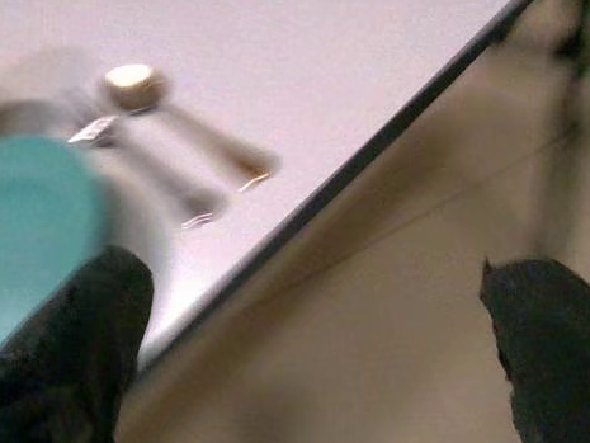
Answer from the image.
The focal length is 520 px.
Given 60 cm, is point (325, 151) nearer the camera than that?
Yes.
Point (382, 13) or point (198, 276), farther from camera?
Point (382, 13).
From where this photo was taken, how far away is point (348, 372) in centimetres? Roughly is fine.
87 cm.
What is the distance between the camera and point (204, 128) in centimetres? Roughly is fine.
32 cm.
